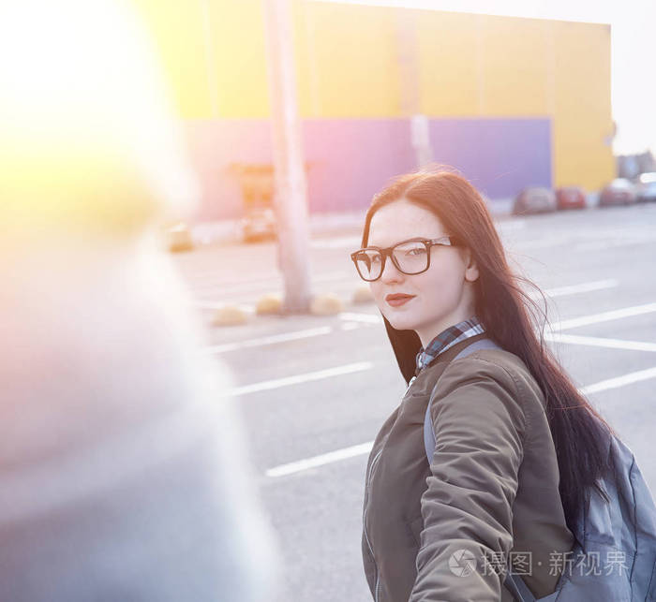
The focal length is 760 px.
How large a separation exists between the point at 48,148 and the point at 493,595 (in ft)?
17.1

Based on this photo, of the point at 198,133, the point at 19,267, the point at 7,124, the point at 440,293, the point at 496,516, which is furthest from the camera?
the point at 198,133

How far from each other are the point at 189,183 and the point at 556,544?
31.4m

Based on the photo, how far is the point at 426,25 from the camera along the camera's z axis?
35938mm

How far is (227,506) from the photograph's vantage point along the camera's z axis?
4574 millimetres

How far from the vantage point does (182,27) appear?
30188mm

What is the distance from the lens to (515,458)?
4.61 feet

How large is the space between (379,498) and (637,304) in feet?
32.3

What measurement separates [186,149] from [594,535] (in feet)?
103

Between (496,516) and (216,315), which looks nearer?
(496,516)

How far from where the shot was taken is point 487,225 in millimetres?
1733

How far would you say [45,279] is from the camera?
7.75 meters

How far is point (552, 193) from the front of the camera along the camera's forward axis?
36969 mm

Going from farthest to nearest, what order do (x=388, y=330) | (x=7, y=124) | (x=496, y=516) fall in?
1. (x=7, y=124)
2. (x=388, y=330)
3. (x=496, y=516)

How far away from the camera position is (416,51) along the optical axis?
35312mm

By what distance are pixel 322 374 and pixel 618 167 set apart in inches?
2078

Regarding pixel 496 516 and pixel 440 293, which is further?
pixel 440 293

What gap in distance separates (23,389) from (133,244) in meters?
2.00

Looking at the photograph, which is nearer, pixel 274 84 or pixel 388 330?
pixel 388 330

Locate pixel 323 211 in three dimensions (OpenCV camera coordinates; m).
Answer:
(-0.19, -4.15, 35.03)

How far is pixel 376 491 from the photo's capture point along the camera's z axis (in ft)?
5.05

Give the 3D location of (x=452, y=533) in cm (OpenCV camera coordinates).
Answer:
(21, 39, 128)

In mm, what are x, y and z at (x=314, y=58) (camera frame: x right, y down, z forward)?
(-601, -10734, 33562)
